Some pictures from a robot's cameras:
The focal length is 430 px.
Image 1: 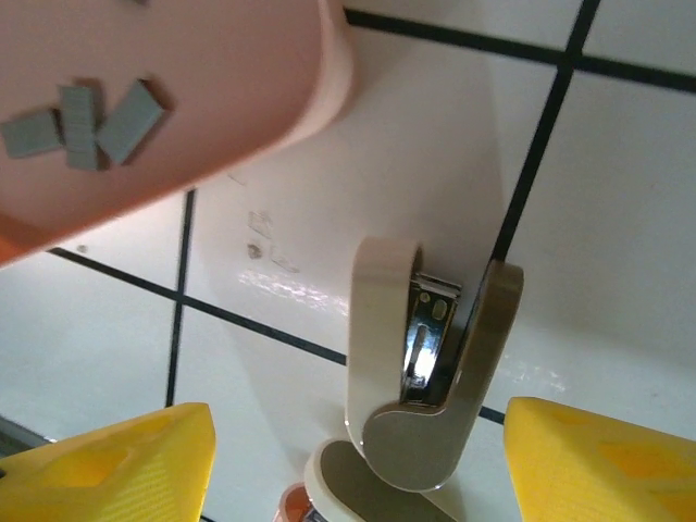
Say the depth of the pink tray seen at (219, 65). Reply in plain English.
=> The photo places the pink tray seen at (219, 65) at a depth of 5.0 inches.
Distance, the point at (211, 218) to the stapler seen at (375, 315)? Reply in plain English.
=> The 3D distance between the point at (211, 218) and the stapler seen at (375, 315) comes to 2.7 inches.
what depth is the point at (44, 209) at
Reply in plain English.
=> Seen from the camera, the point at (44, 209) lies at a depth of 6.3 inches.
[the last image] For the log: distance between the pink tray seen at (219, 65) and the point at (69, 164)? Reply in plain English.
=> The pink tray seen at (219, 65) and the point at (69, 164) sit about 2.7 inches from each other.
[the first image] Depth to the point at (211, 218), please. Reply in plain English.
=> Measured from the camera, the point at (211, 218) is 5.7 inches away.
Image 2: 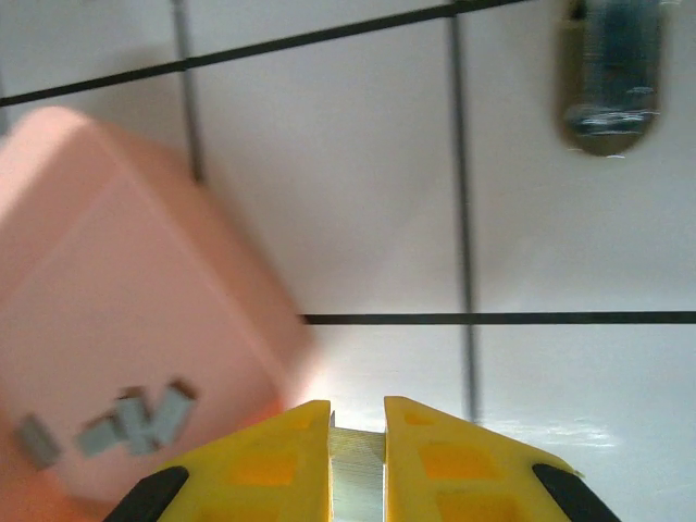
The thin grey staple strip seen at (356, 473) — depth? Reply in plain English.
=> From the lens, the thin grey staple strip seen at (356, 473) is about 4.0 inches away.
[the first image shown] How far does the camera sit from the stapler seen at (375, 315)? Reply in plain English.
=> The estimated depth of the stapler seen at (375, 315) from the camera is 4.3 inches.
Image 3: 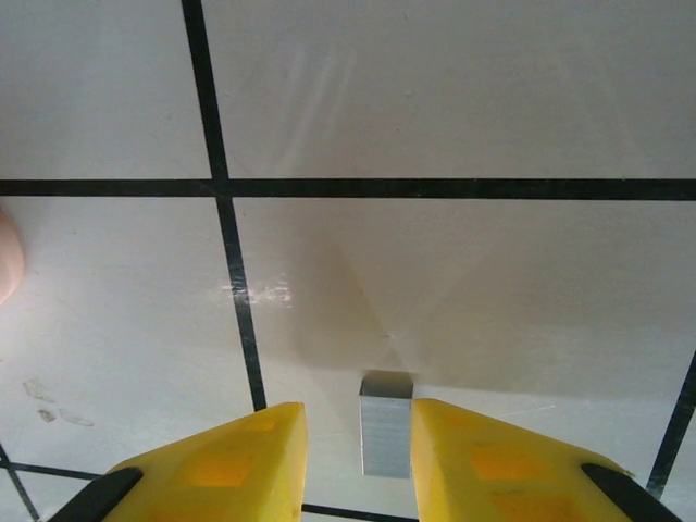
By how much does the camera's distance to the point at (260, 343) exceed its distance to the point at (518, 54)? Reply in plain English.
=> Relative to the point at (518, 54), the point at (260, 343) is further back by 1.4 inches.
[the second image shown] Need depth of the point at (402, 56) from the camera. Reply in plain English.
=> The point at (402, 56) has a depth from the camera of 5.5 inches.
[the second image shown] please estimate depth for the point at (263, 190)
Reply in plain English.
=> Along the camera's viewing axis, the point at (263, 190) is 6.3 inches out.
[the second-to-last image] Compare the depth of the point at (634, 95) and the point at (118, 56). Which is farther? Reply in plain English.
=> Of the point at (634, 95) and the point at (118, 56), the one farther from the camera is the point at (118, 56).
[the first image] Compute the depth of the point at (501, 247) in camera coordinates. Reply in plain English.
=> Along the camera's viewing axis, the point at (501, 247) is 4.7 inches out.
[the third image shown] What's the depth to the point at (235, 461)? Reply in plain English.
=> Seen from the camera, the point at (235, 461) lies at a depth of 2.7 inches.
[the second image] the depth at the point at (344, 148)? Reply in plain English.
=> From where the picture was taken, the point at (344, 148) is about 5.9 inches away.
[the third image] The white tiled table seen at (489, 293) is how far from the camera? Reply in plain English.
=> The white tiled table seen at (489, 293) is at a depth of 3.5 inches.
